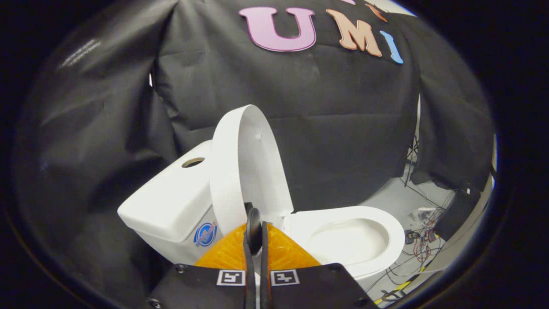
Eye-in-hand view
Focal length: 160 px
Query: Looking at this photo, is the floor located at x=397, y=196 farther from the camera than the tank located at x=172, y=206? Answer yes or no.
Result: Yes.
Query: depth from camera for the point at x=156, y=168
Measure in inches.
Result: Approximately 14.3in.
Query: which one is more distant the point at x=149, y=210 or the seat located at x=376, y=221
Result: The seat located at x=376, y=221.
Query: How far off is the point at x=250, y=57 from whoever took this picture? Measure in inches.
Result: Approximately 19.6in.
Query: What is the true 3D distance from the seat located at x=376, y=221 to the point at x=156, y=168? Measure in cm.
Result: Approximately 68.8cm.
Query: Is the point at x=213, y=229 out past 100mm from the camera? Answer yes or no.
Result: Yes.
